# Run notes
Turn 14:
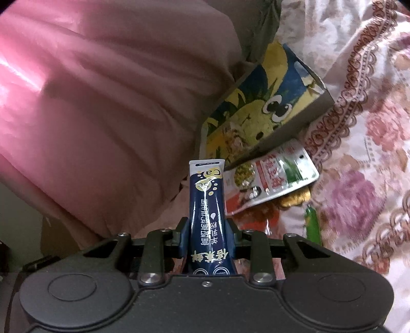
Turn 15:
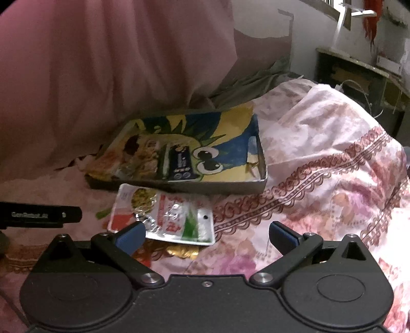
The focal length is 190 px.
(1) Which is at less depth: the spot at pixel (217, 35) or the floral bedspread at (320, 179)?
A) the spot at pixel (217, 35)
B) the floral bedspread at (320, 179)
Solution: B)
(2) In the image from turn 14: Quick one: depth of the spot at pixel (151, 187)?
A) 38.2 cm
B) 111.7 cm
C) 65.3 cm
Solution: C)
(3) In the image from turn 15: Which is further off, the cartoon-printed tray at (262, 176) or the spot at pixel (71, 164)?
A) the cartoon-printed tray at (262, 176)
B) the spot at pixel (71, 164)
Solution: B)
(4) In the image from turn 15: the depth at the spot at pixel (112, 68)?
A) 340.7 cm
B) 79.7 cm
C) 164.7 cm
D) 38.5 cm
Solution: D)
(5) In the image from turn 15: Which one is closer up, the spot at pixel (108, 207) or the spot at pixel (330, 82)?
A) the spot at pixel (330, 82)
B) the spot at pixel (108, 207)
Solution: B)
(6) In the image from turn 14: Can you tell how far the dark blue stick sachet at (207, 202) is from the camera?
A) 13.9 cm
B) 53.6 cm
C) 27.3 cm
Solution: A)
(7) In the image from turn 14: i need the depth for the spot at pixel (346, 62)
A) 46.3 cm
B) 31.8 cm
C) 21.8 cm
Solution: C)
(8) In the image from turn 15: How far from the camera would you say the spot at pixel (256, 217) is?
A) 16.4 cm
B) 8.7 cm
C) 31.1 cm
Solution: C)
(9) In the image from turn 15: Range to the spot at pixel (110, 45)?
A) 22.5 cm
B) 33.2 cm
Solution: B)
